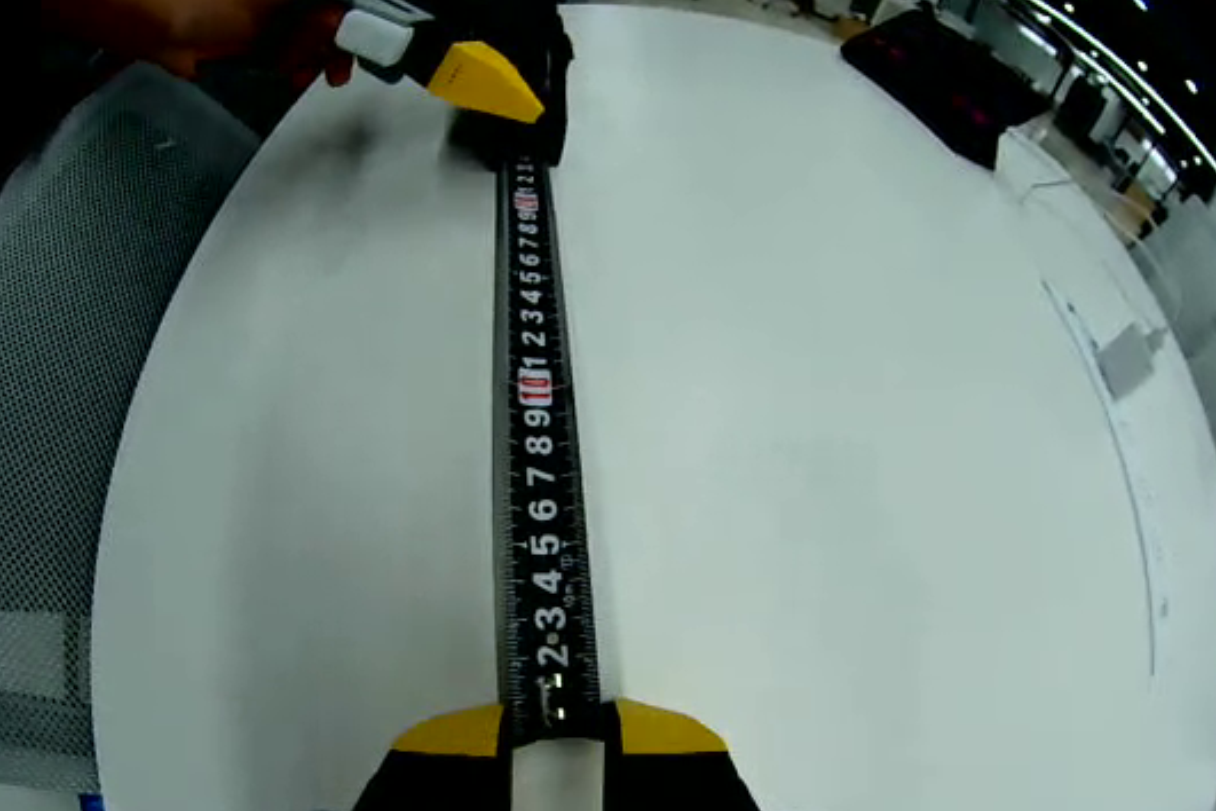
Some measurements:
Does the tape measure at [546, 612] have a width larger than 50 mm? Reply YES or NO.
NO.
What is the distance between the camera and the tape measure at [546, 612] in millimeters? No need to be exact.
115 mm.
